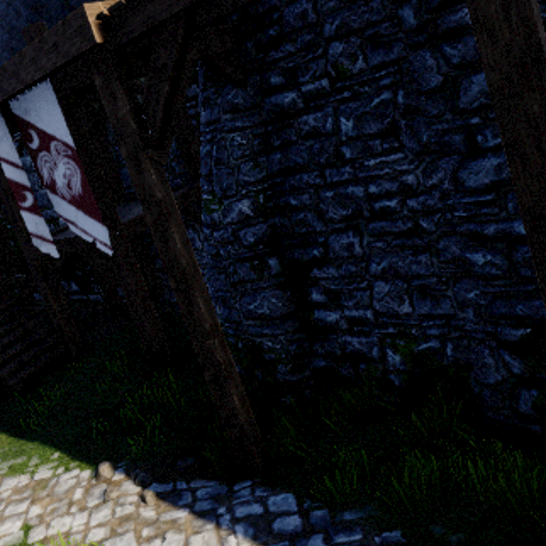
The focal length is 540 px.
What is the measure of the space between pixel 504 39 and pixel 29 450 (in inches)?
362

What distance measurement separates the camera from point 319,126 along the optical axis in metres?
7.17

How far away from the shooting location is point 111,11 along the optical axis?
5.25 meters

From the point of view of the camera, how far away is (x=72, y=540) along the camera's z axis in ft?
22.6

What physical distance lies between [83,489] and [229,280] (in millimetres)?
3593

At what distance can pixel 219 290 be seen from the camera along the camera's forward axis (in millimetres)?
8699

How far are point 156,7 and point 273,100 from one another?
106 inches

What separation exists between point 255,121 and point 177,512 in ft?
17.0

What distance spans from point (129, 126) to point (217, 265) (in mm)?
3034

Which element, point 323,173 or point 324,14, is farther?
point 323,173

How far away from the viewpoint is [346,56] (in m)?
6.71

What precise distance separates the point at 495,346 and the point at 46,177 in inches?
255

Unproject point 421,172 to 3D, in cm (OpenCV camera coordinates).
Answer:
(168, -123, 667)

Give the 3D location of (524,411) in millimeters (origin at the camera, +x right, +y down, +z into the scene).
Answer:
(2657, 1441, 6779)

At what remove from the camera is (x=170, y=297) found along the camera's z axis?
50.8ft

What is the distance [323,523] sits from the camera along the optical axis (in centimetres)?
634

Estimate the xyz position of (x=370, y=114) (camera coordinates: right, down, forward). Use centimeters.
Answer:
(115, -198, 677)

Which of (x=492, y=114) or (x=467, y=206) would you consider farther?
(x=467, y=206)

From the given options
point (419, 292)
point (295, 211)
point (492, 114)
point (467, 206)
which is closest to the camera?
point (492, 114)

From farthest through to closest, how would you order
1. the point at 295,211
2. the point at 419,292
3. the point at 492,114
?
the point at 295,211, the point at 419,292, the point at 492,114

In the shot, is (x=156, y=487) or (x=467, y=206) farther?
(x=156, y=487)

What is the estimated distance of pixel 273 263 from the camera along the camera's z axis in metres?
8.02

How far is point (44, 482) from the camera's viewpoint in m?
8.10
